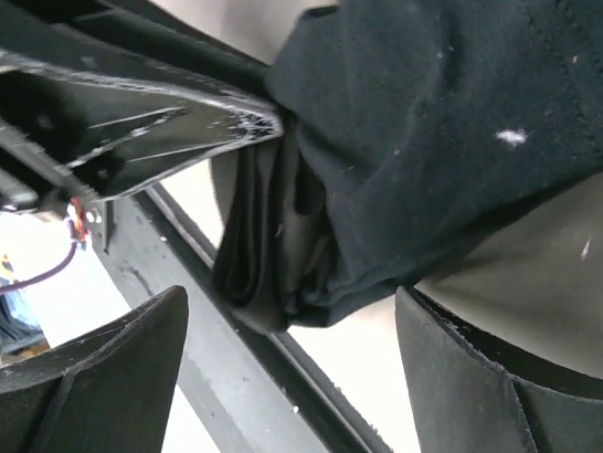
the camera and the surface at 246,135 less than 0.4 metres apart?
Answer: yes
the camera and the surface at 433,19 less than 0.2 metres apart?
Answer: yes
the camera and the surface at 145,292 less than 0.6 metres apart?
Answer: yes
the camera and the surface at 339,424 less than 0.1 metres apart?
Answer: no
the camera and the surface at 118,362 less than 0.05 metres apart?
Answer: no
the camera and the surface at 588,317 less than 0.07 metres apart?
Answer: no
